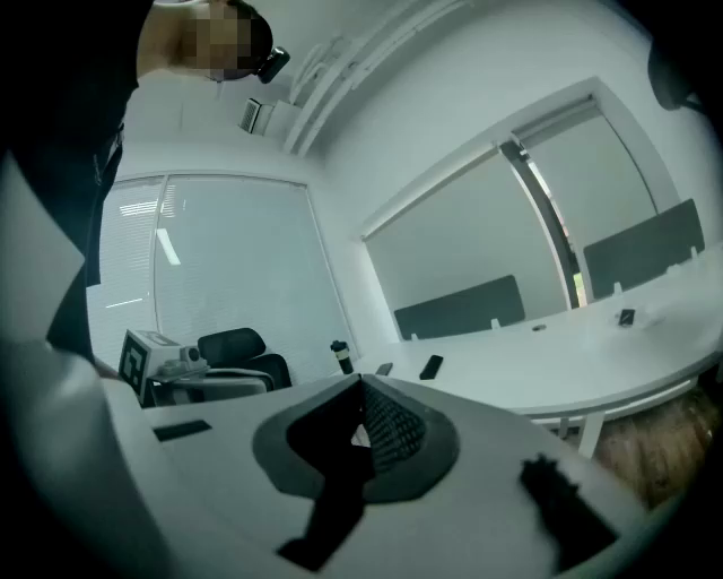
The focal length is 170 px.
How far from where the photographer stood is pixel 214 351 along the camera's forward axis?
65.0 cm

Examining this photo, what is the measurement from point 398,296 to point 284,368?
0.987 metres

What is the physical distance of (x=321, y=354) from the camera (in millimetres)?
1098

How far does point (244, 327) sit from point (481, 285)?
52.36 inches

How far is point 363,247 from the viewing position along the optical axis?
64.27 inches

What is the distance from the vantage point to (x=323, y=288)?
1.275 m

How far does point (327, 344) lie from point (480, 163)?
62.35 inches

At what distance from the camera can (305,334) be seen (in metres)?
1.080

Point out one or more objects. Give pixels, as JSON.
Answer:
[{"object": "glasses case", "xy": [429, 368]}]

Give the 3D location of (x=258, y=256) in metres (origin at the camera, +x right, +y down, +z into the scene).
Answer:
(-0.707, -0.207, 1.043)

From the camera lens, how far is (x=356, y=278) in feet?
4.798

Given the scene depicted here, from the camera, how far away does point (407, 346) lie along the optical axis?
3.555 feet

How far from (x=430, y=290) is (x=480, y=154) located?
3.250 ft

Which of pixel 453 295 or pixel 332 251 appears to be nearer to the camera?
pixel 453 295

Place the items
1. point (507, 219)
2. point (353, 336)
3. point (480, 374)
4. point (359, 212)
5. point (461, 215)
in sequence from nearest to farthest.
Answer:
1. point (480, 374)
2. point (507, 219)
3. point (461, 215)
4. point (353, 336)
5. point (359, 212)

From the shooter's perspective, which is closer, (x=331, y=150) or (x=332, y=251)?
(x=332, y=251)

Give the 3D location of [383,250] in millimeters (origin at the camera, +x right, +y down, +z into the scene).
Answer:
(184, -316, 1462)

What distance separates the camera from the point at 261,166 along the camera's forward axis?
4.053 ft
